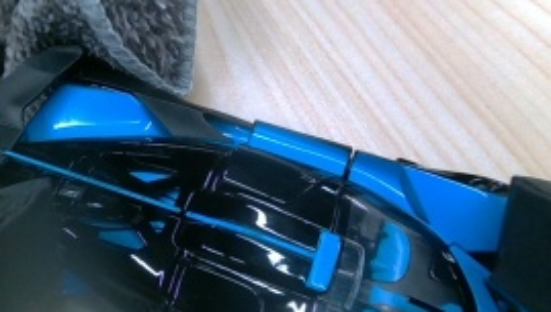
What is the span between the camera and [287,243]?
9.1 cm

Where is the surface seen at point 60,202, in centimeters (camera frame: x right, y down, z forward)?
(-4.7, 1.0, 9.2)

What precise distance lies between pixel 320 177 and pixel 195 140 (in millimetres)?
30

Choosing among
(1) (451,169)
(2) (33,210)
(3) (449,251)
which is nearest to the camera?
(2) (33,210)

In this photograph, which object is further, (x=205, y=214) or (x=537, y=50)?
(x=537, y=50)

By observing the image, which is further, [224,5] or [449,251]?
[224,5]

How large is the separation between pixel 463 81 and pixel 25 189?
131 millimetres

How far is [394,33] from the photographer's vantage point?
159 millimetres

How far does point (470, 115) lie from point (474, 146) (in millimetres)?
11

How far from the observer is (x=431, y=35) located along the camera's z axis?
0.520 ft

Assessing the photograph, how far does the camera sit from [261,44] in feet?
0.516

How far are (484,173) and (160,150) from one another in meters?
0.091

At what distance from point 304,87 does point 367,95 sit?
20mm

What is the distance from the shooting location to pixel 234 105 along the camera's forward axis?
0.472ft

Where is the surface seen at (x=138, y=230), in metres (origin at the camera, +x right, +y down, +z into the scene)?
(-0.030, 0.016, 0.094)

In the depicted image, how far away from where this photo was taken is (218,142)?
10.2 cm

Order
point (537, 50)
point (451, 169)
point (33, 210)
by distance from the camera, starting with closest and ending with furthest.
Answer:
point (33, 210) < point (451, 169) < point (537, 50)

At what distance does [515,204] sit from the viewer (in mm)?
81

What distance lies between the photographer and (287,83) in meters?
0.149

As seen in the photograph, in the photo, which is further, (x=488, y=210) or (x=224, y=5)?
(x=224, y=5)

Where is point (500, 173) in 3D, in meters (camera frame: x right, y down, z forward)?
(0.064, 0.005, 0.132)

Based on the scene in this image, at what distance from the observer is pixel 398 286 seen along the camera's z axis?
9.0 cm

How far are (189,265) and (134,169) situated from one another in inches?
1.03
